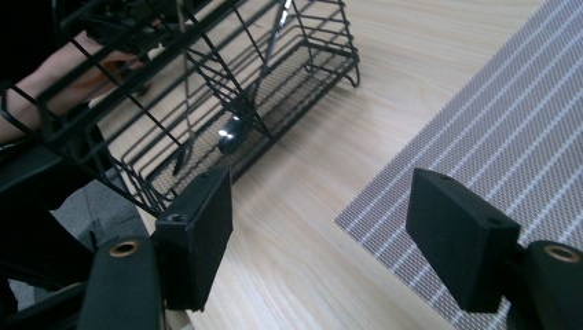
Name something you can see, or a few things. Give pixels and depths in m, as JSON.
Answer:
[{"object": "spoon bowl", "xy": [233, 135], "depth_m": 0.247}]

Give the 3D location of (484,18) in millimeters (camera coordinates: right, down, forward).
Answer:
(173, -131, 264)

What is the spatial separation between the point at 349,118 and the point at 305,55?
0.119 metres

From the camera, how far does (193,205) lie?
7.4 centimetres

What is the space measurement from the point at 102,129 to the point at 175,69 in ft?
0.440

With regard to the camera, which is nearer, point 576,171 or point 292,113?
point 576,171

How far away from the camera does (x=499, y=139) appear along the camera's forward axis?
196mm

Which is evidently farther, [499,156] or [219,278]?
[219,278]

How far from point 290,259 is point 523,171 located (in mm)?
155

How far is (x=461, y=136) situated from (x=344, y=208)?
0.314 ft

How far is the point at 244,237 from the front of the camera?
22.9 centimetres

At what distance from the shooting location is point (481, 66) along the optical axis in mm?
235

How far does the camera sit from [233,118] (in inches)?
9.84

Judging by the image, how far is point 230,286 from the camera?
210 mm

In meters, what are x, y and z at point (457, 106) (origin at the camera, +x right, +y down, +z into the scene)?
(0.125, -0.044, 0.223)

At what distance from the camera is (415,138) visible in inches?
8.71

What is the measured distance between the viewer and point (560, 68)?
20.9cm

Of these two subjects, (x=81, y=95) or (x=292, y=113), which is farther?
(x=81, y=95)
